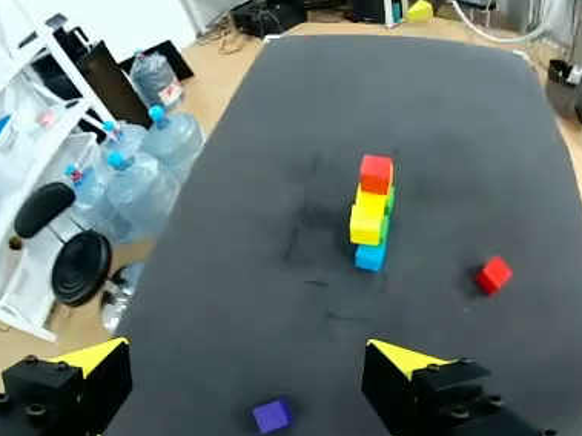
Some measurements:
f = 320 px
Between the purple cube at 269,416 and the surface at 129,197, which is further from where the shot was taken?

The surface at 129,197, I'd say.

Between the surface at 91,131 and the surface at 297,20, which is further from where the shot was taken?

The surface at 297,20, I'd say.

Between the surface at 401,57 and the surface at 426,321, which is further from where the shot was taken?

The surface at 401,57, I'd say.

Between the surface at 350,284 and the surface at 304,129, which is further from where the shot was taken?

The surface at 304,129, I'd say.

